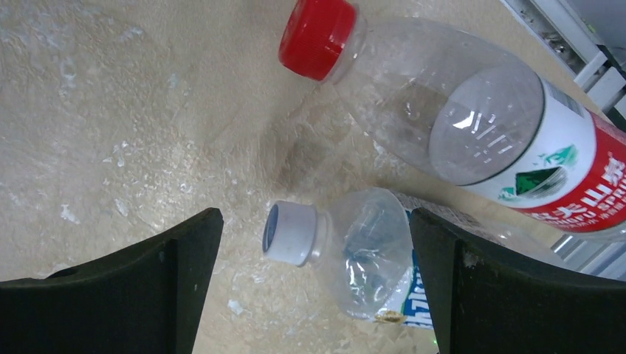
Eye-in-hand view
Input: camera fixed. does the bottle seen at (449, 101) move left or right to get centred horizontally?
Output: Left
Input: Does going left move the gripper toward the red label?
Output: No
Input: To head to the red label, should the bottle move down or up in the image?
Output: Down
Input: Is a 6 centimetres forward movement of the gripper going to undershoot the bottle with the fingertips?
Output: No
